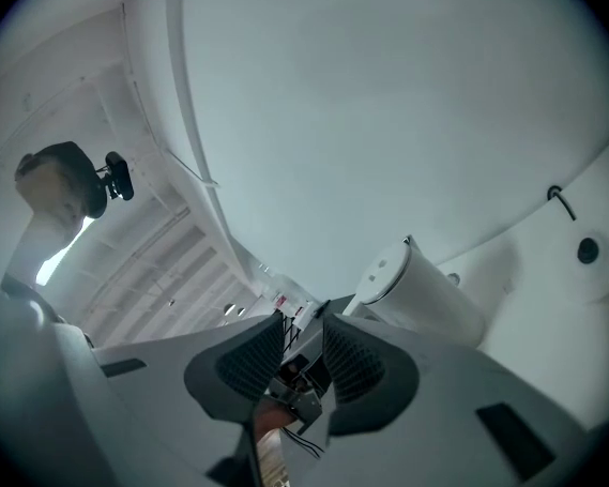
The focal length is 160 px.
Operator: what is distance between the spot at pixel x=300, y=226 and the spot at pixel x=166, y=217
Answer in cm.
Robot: 265.6 centimeters
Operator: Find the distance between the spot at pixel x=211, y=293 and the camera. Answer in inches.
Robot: 173.5 inches
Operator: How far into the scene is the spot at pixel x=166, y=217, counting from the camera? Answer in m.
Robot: 2.158 meters
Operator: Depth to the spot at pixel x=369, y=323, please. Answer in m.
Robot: 0.080 meters
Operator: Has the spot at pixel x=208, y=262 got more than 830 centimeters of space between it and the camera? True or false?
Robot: False
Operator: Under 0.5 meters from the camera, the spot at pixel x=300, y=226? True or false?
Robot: False
